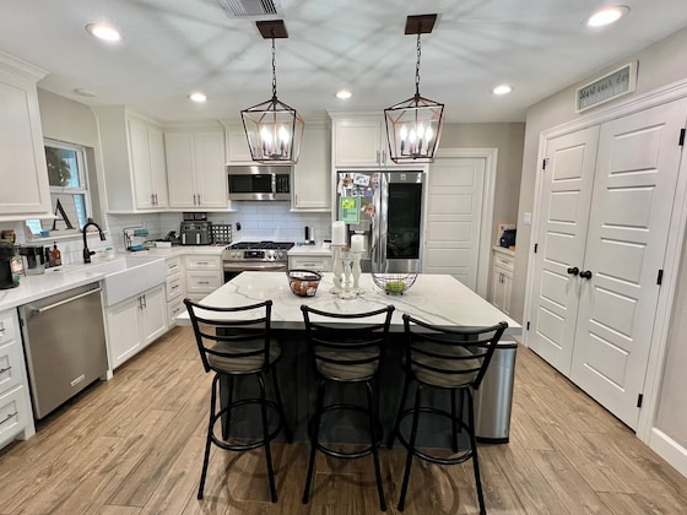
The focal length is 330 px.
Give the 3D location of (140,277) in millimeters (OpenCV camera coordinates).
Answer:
(-1899, 183, 2950)

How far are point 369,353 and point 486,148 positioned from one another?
3409 millimetres

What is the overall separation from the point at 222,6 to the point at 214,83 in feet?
3.92

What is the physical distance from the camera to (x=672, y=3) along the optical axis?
1692 millimetres

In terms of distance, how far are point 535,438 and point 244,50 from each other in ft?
10.3

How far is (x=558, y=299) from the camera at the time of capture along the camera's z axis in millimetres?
2995

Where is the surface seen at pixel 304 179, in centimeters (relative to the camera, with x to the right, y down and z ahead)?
(-49, -98, 401)

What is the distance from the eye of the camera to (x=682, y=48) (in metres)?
1.96

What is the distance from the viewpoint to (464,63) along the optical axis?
2349mm

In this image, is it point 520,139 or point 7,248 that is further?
point 520,139

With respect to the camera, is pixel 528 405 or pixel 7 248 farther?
pixel 528 405

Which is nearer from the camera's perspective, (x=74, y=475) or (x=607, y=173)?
(x=74, y=475)

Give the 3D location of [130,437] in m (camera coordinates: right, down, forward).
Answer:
(-1.38, 1.16, 2.08)

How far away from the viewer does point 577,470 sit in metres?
1.97

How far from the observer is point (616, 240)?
239 centimetres

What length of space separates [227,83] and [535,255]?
3258mm

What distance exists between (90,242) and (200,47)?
2444 millimetres

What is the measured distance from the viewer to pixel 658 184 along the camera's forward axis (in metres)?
2.09

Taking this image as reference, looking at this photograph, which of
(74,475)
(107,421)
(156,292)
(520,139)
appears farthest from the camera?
(520,139)

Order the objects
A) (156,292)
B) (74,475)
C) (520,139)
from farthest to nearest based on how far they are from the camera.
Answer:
(520,139), (156,292), (74,475)

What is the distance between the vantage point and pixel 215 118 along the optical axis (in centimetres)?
381

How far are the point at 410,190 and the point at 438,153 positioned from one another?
865mm

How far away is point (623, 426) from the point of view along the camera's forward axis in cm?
236
